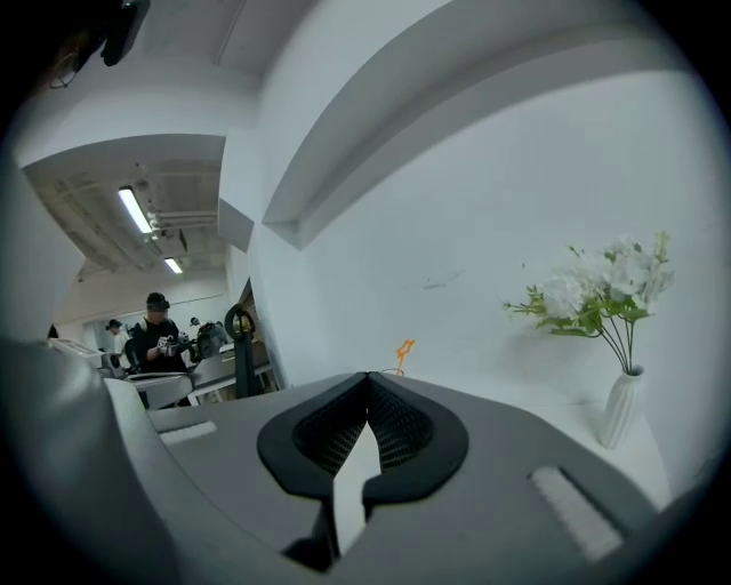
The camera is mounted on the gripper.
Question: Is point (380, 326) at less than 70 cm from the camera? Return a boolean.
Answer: True

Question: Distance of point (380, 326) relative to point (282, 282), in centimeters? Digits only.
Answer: 47.1

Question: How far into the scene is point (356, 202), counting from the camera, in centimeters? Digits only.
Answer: 46.7

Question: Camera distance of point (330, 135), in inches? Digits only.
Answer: 13.7

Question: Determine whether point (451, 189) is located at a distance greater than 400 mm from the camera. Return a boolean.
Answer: False

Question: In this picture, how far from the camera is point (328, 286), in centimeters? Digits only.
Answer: 63.0

